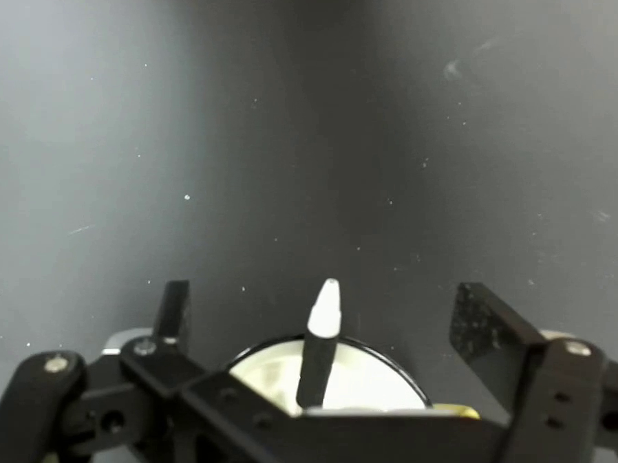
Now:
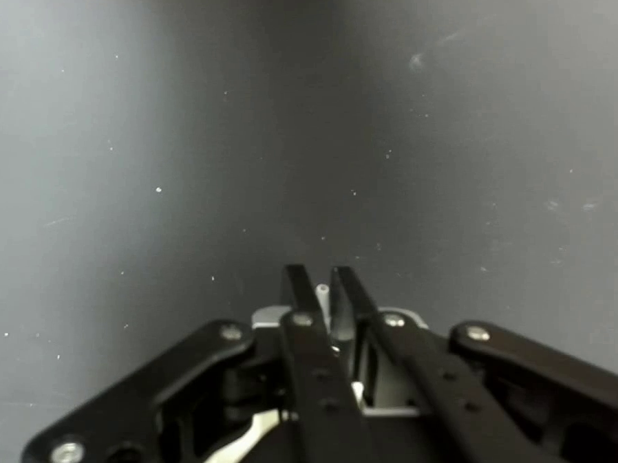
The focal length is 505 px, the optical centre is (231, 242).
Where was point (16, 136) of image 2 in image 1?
[44, 143]
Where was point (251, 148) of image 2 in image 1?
[282, 156]
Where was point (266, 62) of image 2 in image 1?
[297, 71]
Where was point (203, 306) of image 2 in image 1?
[232, 318]
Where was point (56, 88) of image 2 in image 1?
[85, 96]
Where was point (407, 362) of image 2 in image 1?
on the gripper
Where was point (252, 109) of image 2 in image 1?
[283, 117]
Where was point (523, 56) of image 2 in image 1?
[563, 64]
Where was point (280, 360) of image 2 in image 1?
on the gripper
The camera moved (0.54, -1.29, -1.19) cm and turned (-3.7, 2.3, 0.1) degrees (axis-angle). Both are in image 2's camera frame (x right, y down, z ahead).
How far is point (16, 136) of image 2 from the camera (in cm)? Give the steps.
Same point in image 1: (44, 143)
Lens distortion: small
Without the rotation = (44, 143) rotated by (3.7, -2.3, -0.1) degrees = (17, 107)
Disparity in y = 107 − 136 = -29 px
Pixels from centre = 107 − 242 = -135 px
Depth = (focal length × move down − pixels from centre × move ahead) / disparity = (505 × (-1.29) − (-135) × (-1.19)) / (-29) = (-651.45 − 160.65) / (-29) = -812.1 / (-29) = 28.0 cm
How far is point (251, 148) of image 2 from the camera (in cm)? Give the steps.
Same point in image 1: (282, 156)
Lens distortion: small
Without the rotation = (282, 156) rotated by (3.7, -2.3, -0.1) degrees = (262, 122)
Disparity in y = 122 − 148 = -26 px
Pixels from centre = 122 − 242 = -120 px
Depth = (focal length × move down − pixels from centre × move ahead) / disparity = (505 × (-1.29) − (-120) × (-1.19)) / (-26) = (-651.45 − 142.8) / (-26) = -794.25 / (-26) = 30.5 cm
